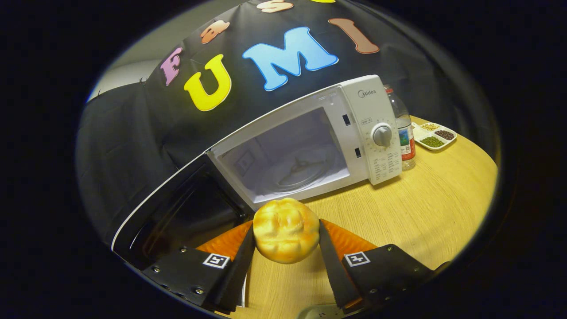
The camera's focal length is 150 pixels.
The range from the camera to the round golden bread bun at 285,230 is 112 mm.
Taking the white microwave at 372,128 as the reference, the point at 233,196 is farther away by 122 mm.
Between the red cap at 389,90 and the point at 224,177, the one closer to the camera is the red cap at 389,90.
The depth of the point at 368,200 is 241 mm.
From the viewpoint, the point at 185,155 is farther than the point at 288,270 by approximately 573 mm.
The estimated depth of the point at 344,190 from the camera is 297 mm.
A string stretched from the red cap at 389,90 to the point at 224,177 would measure 401 mm.
